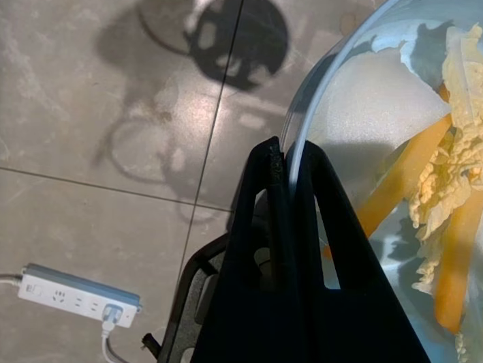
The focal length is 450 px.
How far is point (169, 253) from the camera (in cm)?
84.1
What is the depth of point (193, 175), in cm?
78.6
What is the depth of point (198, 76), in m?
0.72
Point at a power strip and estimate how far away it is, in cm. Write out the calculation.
Location: (65, 291)
Opposite edges: (21, 279), (137, 313)
Span in pixels = sqrt((137 - 21)**2 + (313 - 279)**2) = 121 px
True span ~ 21.8 cm
Depth = focal length * true span / span in pixels = 450 * 21.8 / 121 = 81.1 cm
